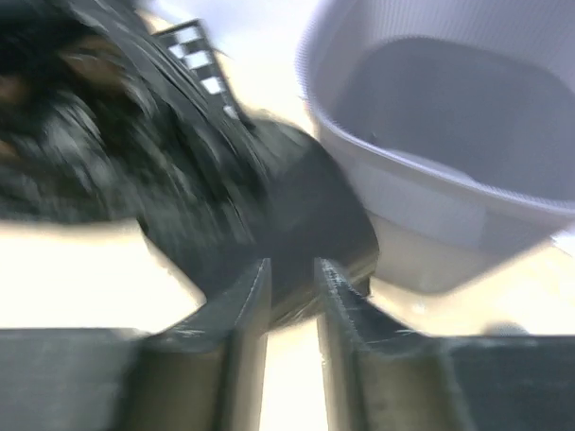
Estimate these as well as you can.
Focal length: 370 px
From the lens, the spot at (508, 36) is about 36cm away.
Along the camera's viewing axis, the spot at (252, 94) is 64cm out.
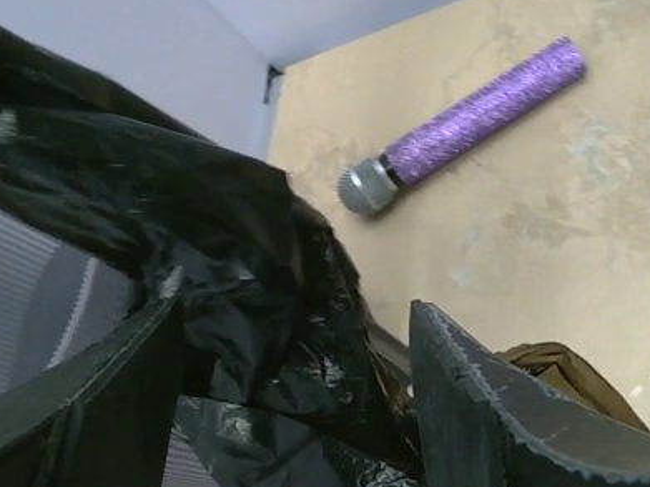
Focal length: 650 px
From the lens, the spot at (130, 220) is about 13cm away.
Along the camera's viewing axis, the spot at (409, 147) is 58cm out.
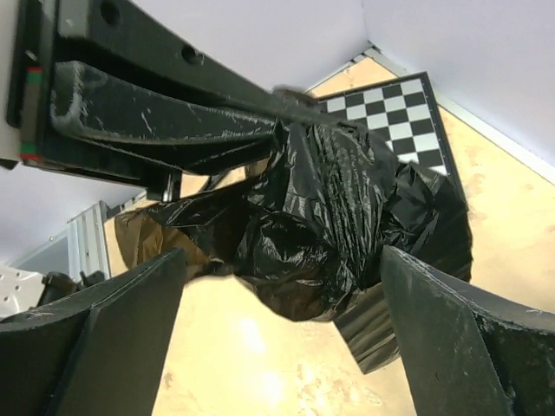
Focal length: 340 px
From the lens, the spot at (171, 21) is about 60cm away.
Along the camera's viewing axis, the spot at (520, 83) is 49cm out.
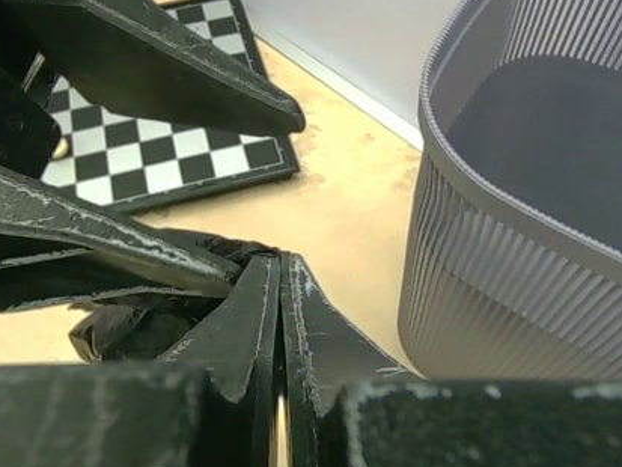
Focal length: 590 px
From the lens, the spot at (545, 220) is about 26cm away.
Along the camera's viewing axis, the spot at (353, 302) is 56cm out.
